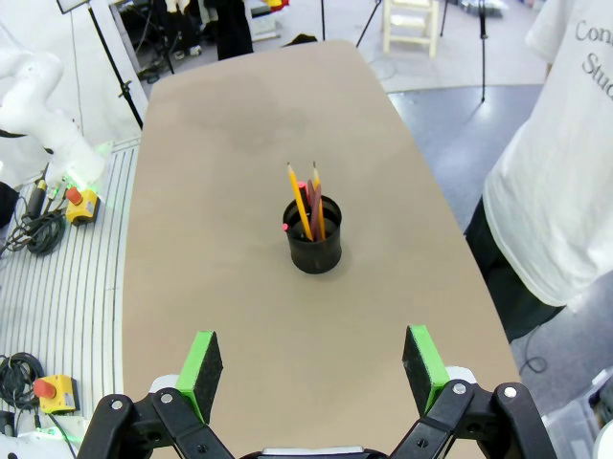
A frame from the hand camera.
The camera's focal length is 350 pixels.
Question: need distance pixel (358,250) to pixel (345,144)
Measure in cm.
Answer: The actual distance between pixel (358,250) and pixel (345,144) is close to 24.4 cm.

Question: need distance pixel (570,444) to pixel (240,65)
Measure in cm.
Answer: The actual distance between pixel (570,444) and pixel (240,65) is close to 189.1 cm.

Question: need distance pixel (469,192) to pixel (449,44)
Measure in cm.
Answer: The actual distance between pixel (469,192) and pixel (449,44) is close to 177.9 cm.

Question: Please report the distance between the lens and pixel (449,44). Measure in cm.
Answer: The image puts pixel (449,44) at a depth of 262.6 cm.

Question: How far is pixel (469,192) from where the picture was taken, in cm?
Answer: From the viewpoint of this photo, pixel (469,192) is 177.1 cm away.

